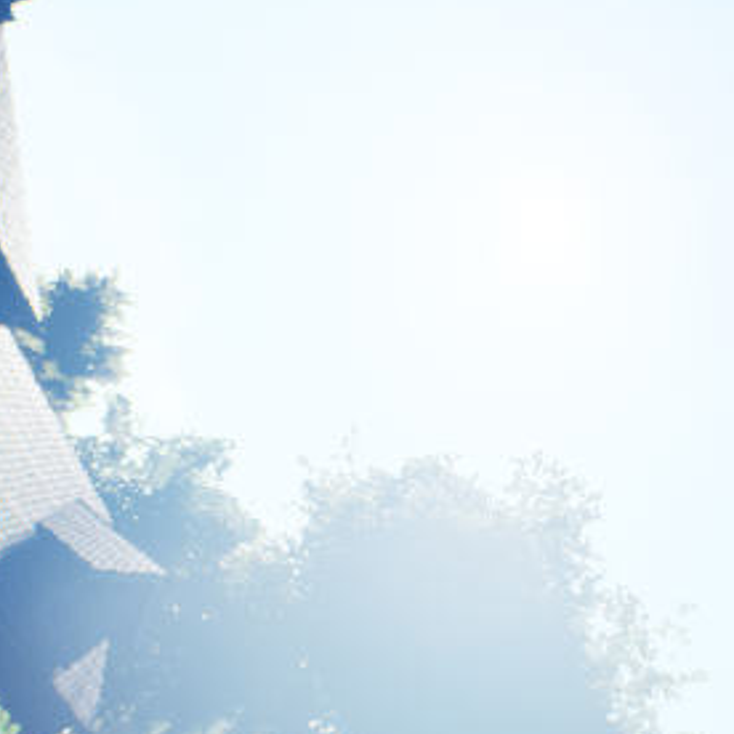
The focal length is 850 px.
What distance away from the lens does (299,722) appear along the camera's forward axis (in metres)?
45.1

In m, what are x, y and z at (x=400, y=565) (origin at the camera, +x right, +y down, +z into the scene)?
(2.20, 12.08, 49.56)

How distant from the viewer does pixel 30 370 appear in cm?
2339

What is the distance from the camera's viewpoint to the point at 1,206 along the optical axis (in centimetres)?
1697

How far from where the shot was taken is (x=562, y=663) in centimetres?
4324

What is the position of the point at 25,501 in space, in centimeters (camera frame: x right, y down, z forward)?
(-791, 341, 2115)

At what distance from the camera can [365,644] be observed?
48030 mm

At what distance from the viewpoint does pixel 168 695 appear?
7007 centimetres

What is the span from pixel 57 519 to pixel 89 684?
4328mm

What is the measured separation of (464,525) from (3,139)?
2866cm

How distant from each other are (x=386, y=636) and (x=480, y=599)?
533cm

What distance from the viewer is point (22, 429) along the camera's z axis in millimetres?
22031

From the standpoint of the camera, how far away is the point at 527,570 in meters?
42.1

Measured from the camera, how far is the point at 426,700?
42.3 m

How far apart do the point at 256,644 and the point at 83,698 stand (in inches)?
1105

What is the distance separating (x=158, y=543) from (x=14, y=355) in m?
47.1

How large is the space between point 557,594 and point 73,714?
27.3 m

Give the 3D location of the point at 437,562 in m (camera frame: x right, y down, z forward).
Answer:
(3.79, 10.25, 42.45)
